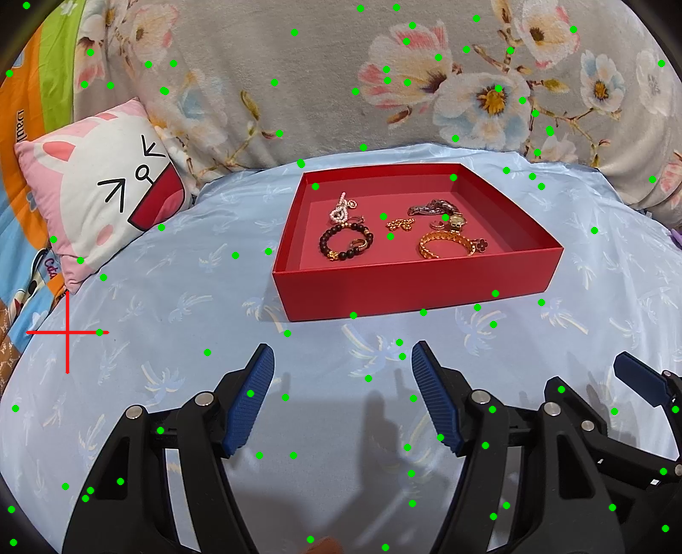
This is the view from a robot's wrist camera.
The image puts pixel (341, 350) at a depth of 17.7 cm.
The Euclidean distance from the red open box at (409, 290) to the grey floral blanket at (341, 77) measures 41.9 cm.
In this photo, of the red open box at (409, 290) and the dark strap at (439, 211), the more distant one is the dark strap.
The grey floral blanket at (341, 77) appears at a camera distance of 37.4 cm.
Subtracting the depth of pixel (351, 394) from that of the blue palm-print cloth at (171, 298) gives 8.8 cm.
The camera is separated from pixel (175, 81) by 35.1 cm.
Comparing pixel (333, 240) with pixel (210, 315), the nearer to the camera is pixel (210, 315).
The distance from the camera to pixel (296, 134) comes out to 46.6 cm.
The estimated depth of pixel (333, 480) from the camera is 10.7 cm.
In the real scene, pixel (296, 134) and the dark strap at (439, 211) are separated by 33.1 cm, point to point.
